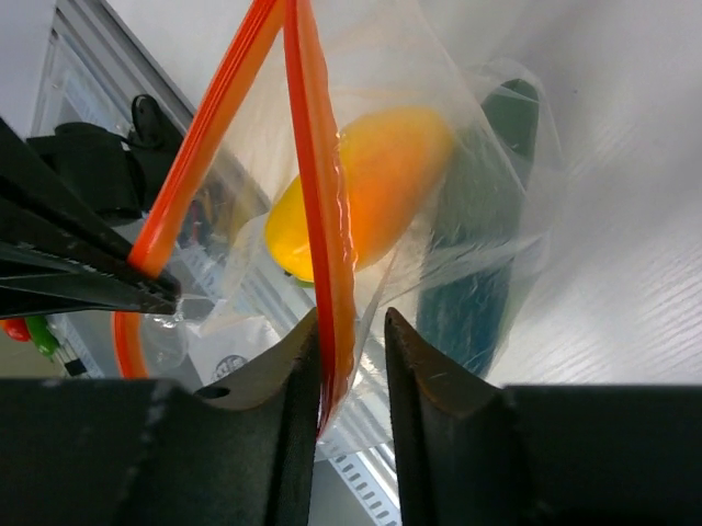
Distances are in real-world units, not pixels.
**Question:** Distance between the spot at pixel 283,310 and the spot at pixel 632,49 please
**Answer:** 34.3 centimeters

**Question:** If you measured from the camera, would the spot at pixel 682,230 or the spot at pixel 283,310 be closer?
**Answer:** the spot at pixel 682,230

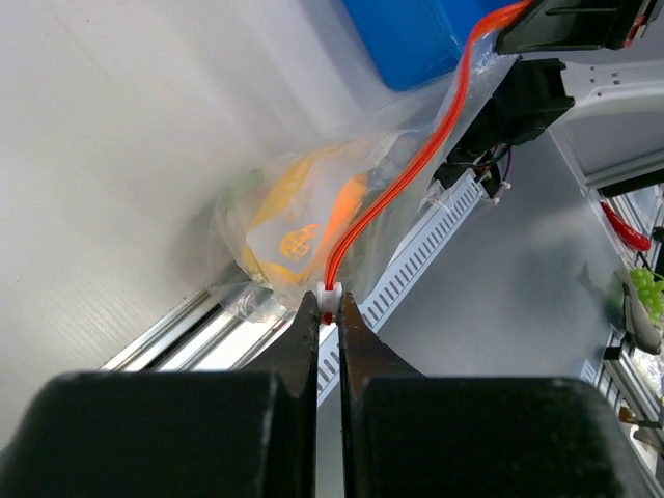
**Question:** Distance between the spot at pixel 123,64 and the spot at pixel 313,43 please
**Answer:** 22.0 centimeters

**Question:** If you measured from the camera, would the spot at pixel 178,89 or the spot at pixel 73,264 be closer?
**Answer:** the spot at pixel 73,264

